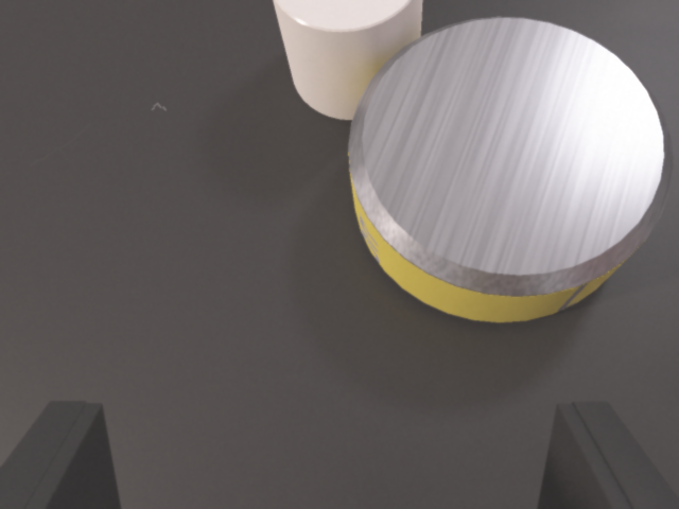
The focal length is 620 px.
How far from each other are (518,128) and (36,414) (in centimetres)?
16.0

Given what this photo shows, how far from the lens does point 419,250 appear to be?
154 millimetres

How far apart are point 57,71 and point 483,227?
16.8 centimetres

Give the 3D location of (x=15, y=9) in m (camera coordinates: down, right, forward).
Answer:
(-0.095, -0.125, 0.238)

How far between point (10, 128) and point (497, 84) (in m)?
0.168

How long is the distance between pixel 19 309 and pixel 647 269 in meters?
0.193

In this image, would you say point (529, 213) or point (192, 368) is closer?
point (529, 213)

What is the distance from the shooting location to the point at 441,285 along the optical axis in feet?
0.517

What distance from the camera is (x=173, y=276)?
193mm

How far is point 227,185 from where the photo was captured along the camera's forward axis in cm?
20.3

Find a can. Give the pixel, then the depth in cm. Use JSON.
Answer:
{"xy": [507, 167], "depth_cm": 15.8}

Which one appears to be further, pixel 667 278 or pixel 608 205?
pixel 667 278

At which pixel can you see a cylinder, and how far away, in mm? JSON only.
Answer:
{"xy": [343, 46], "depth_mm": 172}

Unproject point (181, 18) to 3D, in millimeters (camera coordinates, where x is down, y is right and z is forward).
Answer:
(-88, -59, 229)

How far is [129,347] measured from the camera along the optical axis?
0.612ft

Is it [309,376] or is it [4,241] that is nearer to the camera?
[309,376]

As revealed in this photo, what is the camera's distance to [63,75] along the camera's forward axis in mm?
225

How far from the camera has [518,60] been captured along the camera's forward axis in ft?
0.555

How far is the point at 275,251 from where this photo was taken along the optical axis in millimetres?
193
